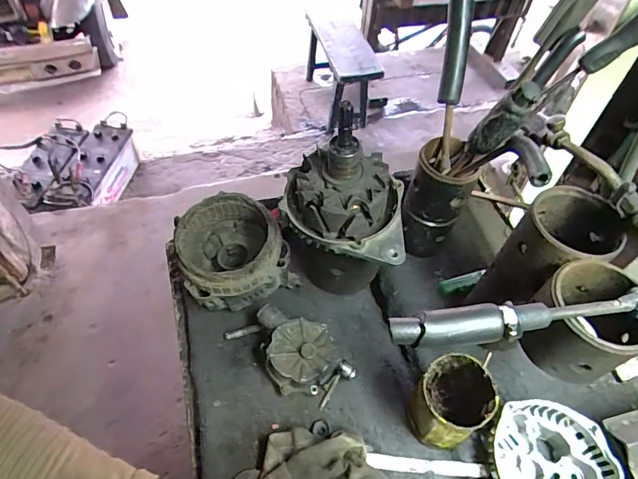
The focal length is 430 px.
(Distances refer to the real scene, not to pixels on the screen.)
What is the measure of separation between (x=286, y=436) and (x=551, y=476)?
0.300 m

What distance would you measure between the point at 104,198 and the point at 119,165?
0.560ft

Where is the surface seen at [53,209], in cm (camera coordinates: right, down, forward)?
(-111.8, -12.8, 183.0)

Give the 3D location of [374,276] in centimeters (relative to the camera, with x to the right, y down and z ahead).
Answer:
(8.3, 5.5, 63.1)

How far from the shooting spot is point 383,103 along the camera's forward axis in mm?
2709

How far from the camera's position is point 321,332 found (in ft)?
1.757

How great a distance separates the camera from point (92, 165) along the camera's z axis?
1.914 m

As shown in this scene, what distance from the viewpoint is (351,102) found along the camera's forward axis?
2.402m

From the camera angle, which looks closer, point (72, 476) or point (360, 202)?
point (72, 476)

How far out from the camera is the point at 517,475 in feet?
1.525

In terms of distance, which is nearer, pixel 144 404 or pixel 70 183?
pixel 144 404

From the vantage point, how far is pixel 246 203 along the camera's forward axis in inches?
22.62

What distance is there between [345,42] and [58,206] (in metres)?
1.535

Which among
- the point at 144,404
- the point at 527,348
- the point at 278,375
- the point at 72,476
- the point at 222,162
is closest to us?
the point at 72,476

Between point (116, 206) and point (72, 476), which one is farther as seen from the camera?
point (116, 206)

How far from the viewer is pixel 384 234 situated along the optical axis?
0.477 metres

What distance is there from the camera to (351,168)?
451 millimetres

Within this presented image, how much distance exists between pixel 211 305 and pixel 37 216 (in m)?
1.614

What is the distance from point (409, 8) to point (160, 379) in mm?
2145

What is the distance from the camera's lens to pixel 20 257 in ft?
4.947

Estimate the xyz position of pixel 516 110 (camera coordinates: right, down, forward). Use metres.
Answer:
(0.184, -0.120, 0.393)

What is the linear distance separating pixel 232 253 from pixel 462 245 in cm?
35.7

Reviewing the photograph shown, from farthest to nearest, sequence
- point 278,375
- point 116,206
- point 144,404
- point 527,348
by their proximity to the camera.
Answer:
point 116,206 > point 144,404 > point 278,375 > point 527,348
